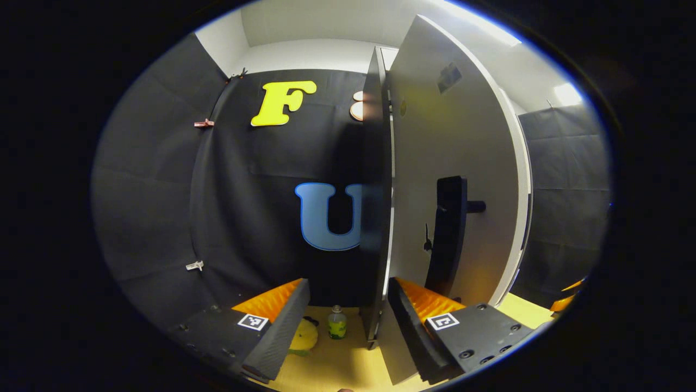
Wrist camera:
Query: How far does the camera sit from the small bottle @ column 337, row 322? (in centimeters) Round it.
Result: 40
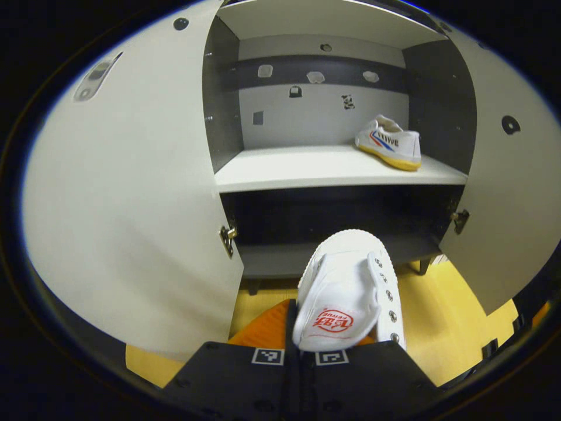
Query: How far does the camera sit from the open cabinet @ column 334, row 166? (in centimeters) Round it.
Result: 29
